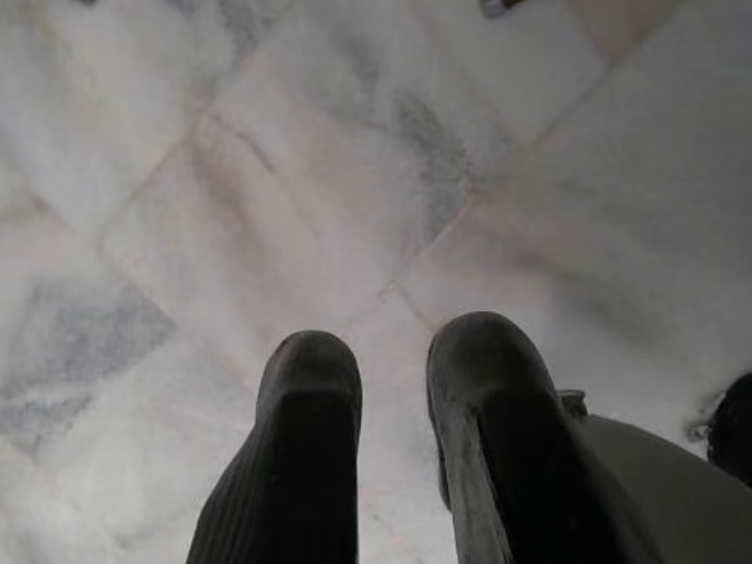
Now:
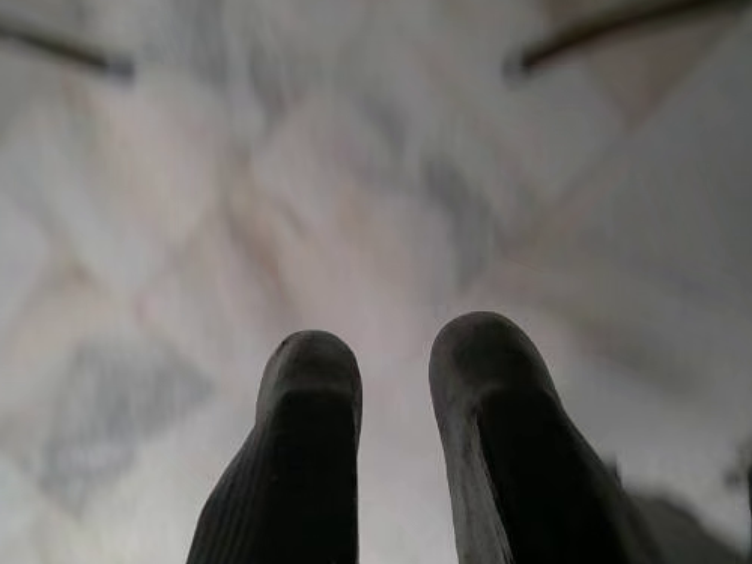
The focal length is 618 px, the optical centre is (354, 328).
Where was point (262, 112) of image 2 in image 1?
[230, 39]
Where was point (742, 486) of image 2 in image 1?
[702, 436]
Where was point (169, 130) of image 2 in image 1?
[132, 56]
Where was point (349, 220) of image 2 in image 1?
[319, 156]
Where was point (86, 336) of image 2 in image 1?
[43, 271]
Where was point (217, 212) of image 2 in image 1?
[181, 145]
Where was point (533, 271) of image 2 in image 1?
[504, 214]
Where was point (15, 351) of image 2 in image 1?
out of view
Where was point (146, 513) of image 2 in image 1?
[104, 454]
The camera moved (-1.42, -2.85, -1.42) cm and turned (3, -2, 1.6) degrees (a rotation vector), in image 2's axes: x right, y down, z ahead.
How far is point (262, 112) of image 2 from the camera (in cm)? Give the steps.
Same point in image 1: (230, 39)
Lens distortion: small
With the camera's turn undone = (230, 39) rotated by (-3, 2, -1.6) degrees = (247, 82)
Disparity in y = 82 - 112 = -30 px
Pixels from centre = 82 - 328 = -246 px
Depth = (focal length * move down - pixels from centre * move ahead) / disparity = (618 * (-2.85) - (-246) * (-1.42)) / (-30) = (-1761.3 - 349.32) / (-30) = -2110.62 / (-30) = 70.4 cm
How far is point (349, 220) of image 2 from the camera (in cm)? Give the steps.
Same point in image 1: (319, 156)
Lens distortion: small
With the camera's turn undone = (319, 156) rotated by (-3, 2, -1.6) degrees = (337, 191)
Disparity in y = 191 - 220 = -29 px
Pixels from centre = 191 - 328 = -137 px
Depth = (focal length * move down - pixels from centre * move ahead) / disparity = (618 * (-2.85) - (-137) * (-1.42)) / (-29) = (-1761.3 - 194.54) / (-29) = -1955.84 / (-29) = 67.4 cm
